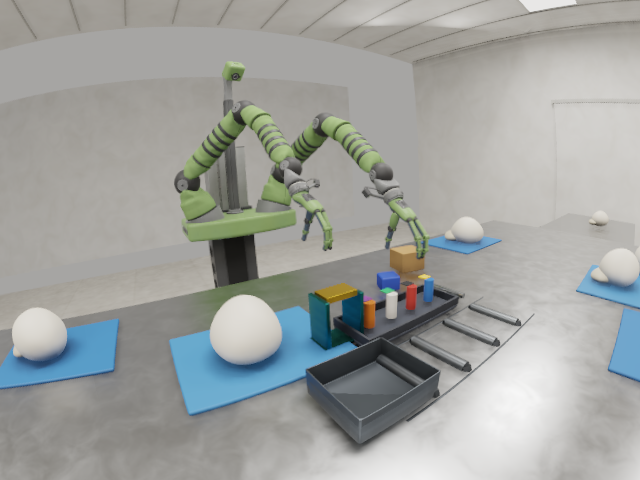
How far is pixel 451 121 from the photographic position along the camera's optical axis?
468.3 cm

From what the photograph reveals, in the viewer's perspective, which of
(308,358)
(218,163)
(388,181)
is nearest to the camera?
(308,358)

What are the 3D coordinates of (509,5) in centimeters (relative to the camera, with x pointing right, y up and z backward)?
(226.2, 279.9, -240.2)

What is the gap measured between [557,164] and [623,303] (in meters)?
3.75

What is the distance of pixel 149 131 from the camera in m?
4.98

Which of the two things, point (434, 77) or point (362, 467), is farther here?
point (434, 77)

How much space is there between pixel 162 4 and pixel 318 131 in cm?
299.8

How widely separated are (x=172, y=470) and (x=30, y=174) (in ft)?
21.10

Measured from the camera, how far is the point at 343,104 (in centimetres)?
713.8

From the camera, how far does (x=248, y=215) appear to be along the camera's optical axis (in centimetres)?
136.1

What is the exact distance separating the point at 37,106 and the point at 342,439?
22.362 ft

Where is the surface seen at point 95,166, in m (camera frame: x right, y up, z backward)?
(-4.174, 1.366, -4.532)

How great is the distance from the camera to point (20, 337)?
434mm

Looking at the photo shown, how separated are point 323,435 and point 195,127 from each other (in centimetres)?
616.0

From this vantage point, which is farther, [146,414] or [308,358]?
[308,358]

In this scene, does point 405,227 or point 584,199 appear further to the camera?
point 405,227

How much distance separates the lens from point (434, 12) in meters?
2.95

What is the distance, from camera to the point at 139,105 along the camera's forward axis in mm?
4759

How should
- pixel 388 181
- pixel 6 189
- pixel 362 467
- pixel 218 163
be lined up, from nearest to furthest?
pixel 362 467 < pixel 388 181 < pixel 218 163 < pixel 6 189

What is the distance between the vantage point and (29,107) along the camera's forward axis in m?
3.51

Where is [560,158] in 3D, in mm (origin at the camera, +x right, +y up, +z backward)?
(3274, 1110, -3179)

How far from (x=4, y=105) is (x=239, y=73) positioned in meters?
6.16

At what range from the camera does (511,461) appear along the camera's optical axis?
28.0 cm
